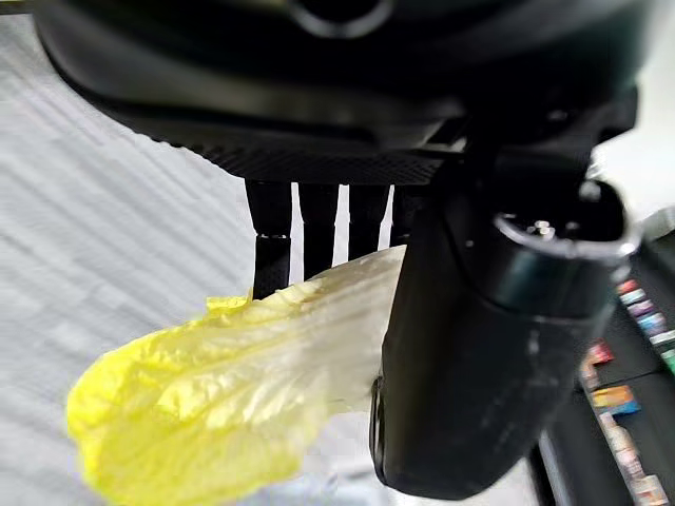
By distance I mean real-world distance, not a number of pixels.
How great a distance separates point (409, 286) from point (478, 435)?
3.3 centimetres

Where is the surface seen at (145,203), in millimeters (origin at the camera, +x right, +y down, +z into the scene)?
(-588, -170, 896)

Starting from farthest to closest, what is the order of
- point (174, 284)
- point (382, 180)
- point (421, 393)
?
1. point (174, 284)
2. point (382, 180)
3. point (421, 393)

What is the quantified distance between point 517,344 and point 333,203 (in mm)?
95

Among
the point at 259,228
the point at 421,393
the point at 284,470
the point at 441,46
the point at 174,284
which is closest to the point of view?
the point at 441,46

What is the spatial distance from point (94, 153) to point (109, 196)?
0.139m

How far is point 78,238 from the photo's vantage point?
0.737 m

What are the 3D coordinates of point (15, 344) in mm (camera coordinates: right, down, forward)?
(-614, 144, 567)

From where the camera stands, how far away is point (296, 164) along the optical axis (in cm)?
7.9

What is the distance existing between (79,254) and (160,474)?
82.4 cm

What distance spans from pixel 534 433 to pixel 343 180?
0.072 metres

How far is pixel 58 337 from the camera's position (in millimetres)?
620

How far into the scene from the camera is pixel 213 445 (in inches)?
4.79

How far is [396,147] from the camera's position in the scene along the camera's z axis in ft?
0.200

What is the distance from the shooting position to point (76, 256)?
715 millimetres

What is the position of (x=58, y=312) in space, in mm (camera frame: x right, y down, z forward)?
(-598, 97, 641)

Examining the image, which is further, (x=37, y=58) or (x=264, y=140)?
(x=37, y=58)

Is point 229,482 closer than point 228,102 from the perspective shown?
No

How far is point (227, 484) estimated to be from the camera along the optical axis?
0.386 feet

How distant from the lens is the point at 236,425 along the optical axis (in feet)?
0.393

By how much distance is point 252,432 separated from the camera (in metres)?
0.121

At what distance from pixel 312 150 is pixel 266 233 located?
0.087m

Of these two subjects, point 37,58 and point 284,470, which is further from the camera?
point 37,58
